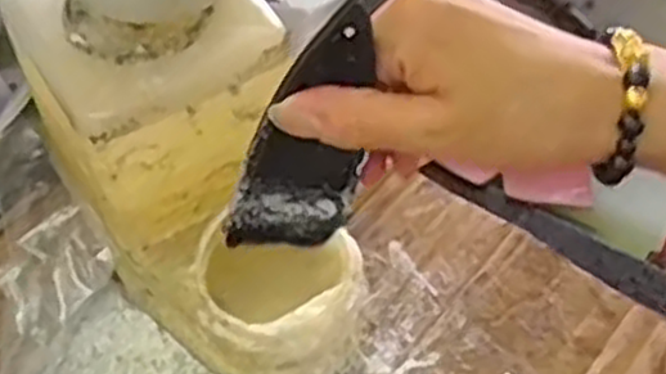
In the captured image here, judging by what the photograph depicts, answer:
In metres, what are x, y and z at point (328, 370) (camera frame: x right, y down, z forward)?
(-0.002, 0.082, 0.421)

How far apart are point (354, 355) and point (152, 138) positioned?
0.132 m

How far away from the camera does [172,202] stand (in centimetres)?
43.0

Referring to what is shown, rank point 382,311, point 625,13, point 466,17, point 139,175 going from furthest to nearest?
point 625,13
point 382,311
point 139,175
point 466,17

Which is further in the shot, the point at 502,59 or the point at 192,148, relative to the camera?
the point at 192,148

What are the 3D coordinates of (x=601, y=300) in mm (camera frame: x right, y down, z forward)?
(128, 54, 448)

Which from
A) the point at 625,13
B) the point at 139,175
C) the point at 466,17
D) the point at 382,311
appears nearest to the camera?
the point at 466,17

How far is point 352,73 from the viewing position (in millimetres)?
322

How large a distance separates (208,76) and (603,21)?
31.2 cm

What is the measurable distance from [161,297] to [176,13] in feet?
0.428

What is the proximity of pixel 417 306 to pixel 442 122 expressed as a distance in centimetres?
16.0

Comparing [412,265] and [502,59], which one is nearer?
[502,59]

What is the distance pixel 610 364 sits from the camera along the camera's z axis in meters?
0.425

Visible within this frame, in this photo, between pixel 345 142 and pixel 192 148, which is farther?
pixel 192 148

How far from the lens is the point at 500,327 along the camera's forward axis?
43.8cm

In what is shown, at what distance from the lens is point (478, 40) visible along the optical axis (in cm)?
30.5

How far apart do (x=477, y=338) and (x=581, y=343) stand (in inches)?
1.89

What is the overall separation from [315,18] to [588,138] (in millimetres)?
240

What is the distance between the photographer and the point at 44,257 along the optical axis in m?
0.456

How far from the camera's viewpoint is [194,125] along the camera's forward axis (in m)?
0.404

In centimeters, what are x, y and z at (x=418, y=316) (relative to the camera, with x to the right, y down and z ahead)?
(4.0, 6.1, 44.5)

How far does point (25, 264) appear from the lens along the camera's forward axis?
1.492 ft

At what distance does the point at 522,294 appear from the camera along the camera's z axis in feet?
1.469
